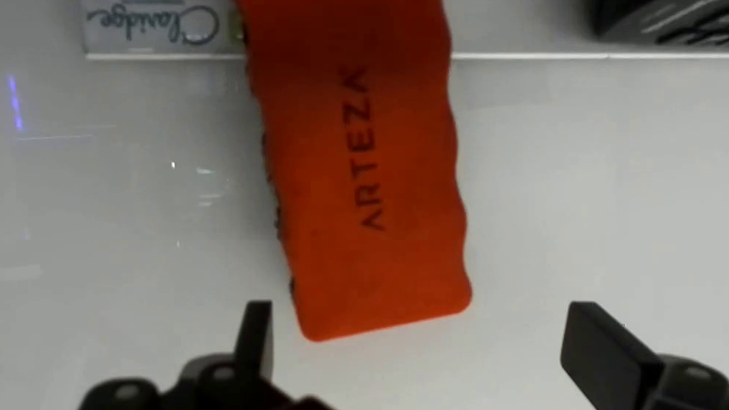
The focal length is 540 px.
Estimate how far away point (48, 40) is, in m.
0.166
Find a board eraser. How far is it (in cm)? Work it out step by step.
Pixel: (348, 52)
Opposite edges: (267, 168), (456, 137)
Apparent span = sqrt((456 - 267)**2 + (168 - 137)**2) = 192 px
True span ~ 5.6 cm
Distance = focal length * true span / apparent span = 540 * 5.6 / 192 = 15.8 cm
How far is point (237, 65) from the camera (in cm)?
17.8
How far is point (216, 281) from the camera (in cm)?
21.1
